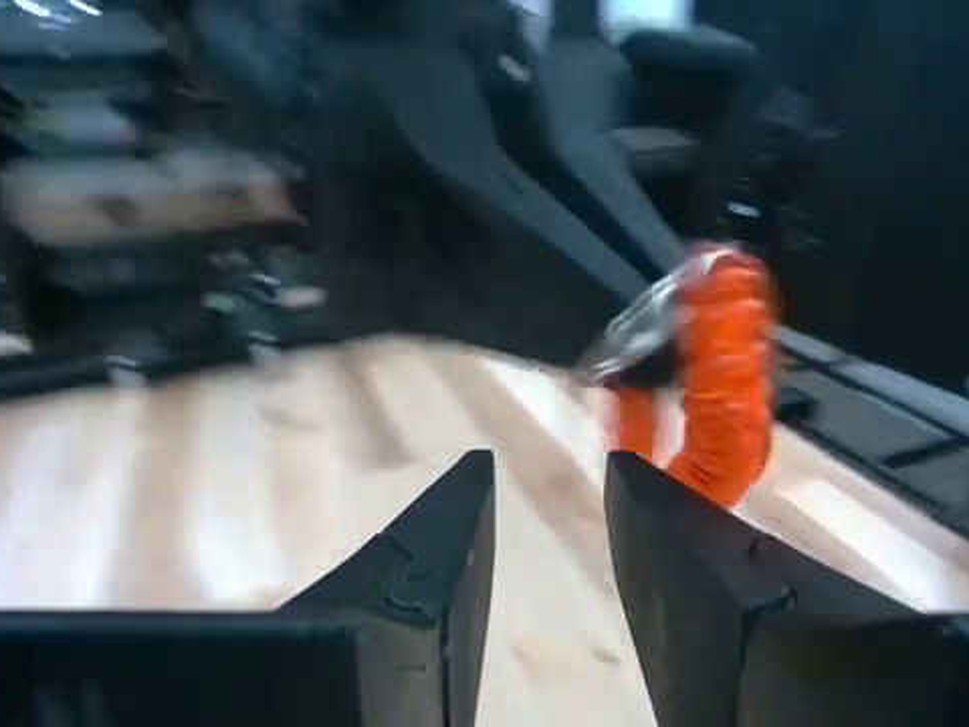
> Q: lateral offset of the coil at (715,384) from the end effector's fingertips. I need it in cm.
Maybe 2 cm to the right.
